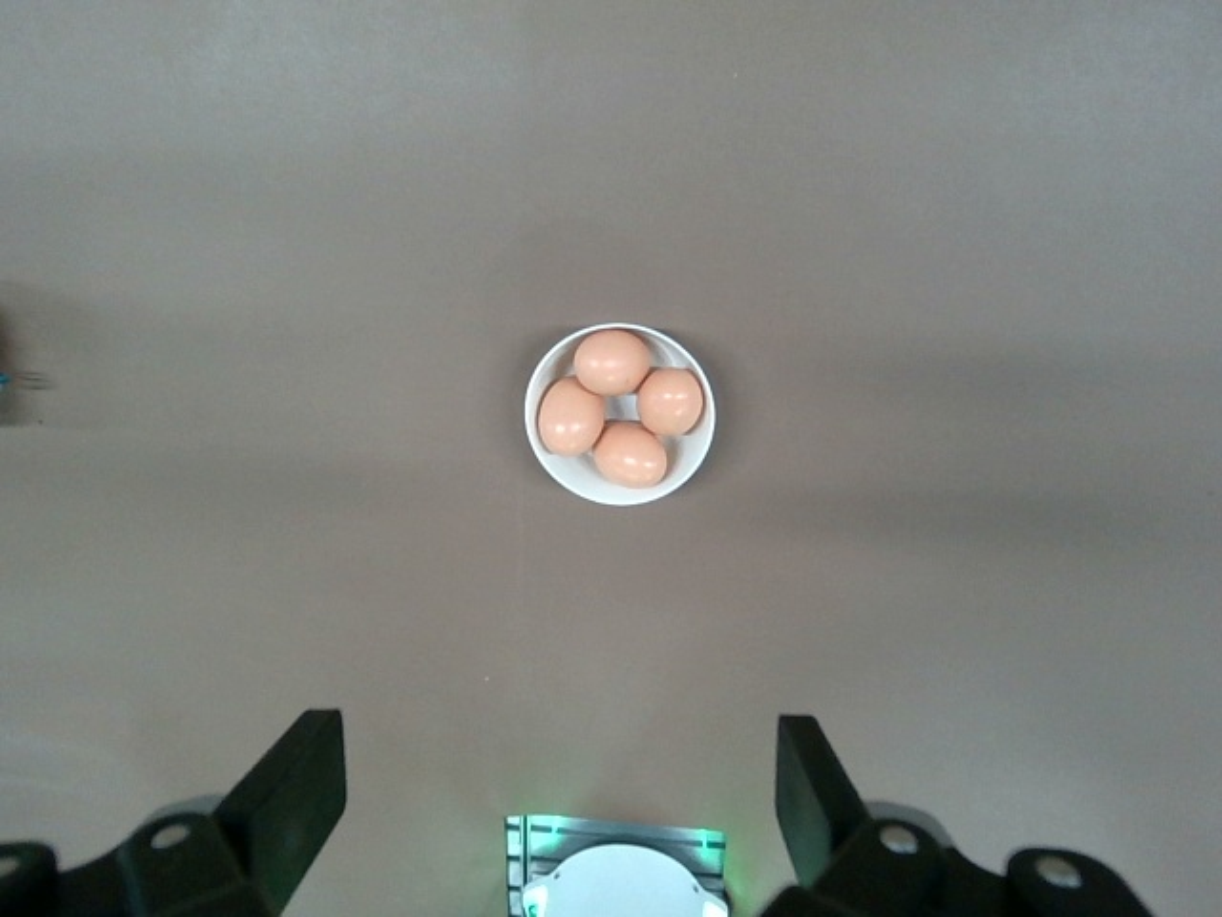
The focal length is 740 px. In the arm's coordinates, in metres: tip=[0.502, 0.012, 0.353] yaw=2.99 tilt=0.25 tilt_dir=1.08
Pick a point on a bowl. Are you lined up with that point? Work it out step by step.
Bowl: at (575, 472)
Where the gripper would land: (635, 384)
Gap right in the picture ≈ -0.040 m
Gap up in the picture ≈ -0.061 m
Picture right, in the arm's axes = (cos(yaw), sin(yaw)) = (cos(2.99), sin(2.99)) = (-0.989, 0.151)
Picture up, in the arm's axes = (-sin(yaw), cos(yaw)) = (-0.151, -0.989)
Move = gap right · picture right + gap up · picture up = -0.040 · (-0.989, 0.151) + (-0.061) · (-0.151, -0.989) = (0.049, 0.054) m
New position = tip + move = (0.502, 0.012) + (0.049, 0.054) = (0.551, 0.066) m
Length of the move = √(0.049² + 0.054²) = 0.073 m
Lined up (within 0.02 m)? 0.073 ≥ 0.02, so no
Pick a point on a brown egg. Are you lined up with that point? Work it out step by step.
Brown egg: at (631, 457)
Where the gripper would land: (635, 384)
Gap right in the picture ≈ -0.002 m
Gap up in the picture ≈ -0.045 m
Picture right, in the arm's axes = (cos(yaw), sin(yaw)) = (cos(2.99), sin(2.99)) = (-0.989, 0.151)
Picture up, in the arm's axes = (-sin(yaw), cos(yaw)) = (-0.151, -0.989)
Move = gap right · picture right + gap up · picture up = -0.002 · (-0.989, 0.151) + (-0.045) · (-0.151, -0.989) = (0.009, 0.044) m
New position = tip + move = (0.502, 0.012) + (0.009, 0.044) = (0.511, 0.056) m
Length of the move = √(0.009² + 0.044²) = 0.045 m
Lined up (within 0.02 m)? 0.045 ≥ 0.02, so no
